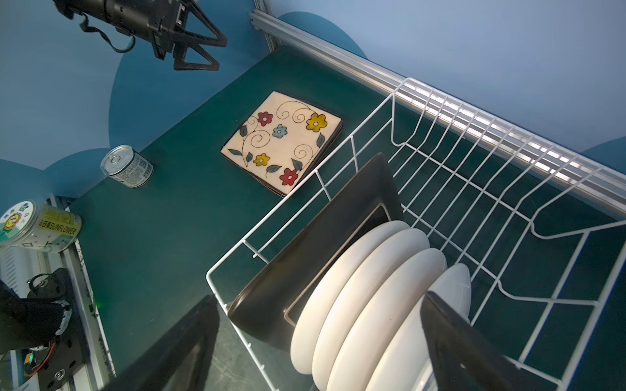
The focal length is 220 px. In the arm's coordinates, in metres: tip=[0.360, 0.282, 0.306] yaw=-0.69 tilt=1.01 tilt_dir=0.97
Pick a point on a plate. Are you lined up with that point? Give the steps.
Plate: pixel (320, 302)
Spot straight below the gripper: (330, 310)
Gap right in the image ≈ -0.009 m
Gap up in the image ≈ 0.007 m
Image right, in the arm's axes = (cos(yaw), sin(yaw)) = (cos(-0.69), sin(-0.69)) = (0.771, -0.637)
Image up, in the arm's axes = (-sin(yaw), cos(yaw)) = (0.637, 0.771)
Move = gap right · image right + gap up · image up = -0.009 · (0.771, -0.637) + 0.007 · (0.637, 0.771) = (-0.002, 0.011) m
New position = tip + move = (0.360, 0.282) + (-0.002, 0.011) = (0.358, 0.293) m
Length of the move = √((-0.002)² + 0.011²) = 0.011 m
Lined up (within 0.02 m)? 0.011 < 0.02, so yes
